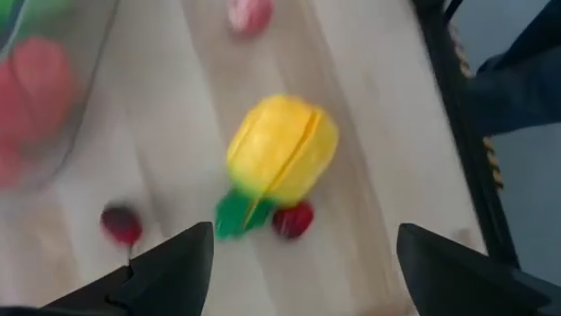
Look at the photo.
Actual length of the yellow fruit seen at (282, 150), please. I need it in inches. 2.9
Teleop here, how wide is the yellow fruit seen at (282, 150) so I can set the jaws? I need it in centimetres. 4.3
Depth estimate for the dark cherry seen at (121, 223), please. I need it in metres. 0.166
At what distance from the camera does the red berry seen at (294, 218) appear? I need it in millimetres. 181
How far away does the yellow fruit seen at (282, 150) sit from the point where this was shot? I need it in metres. 0.156
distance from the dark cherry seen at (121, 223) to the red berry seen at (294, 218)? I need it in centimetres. 8.6
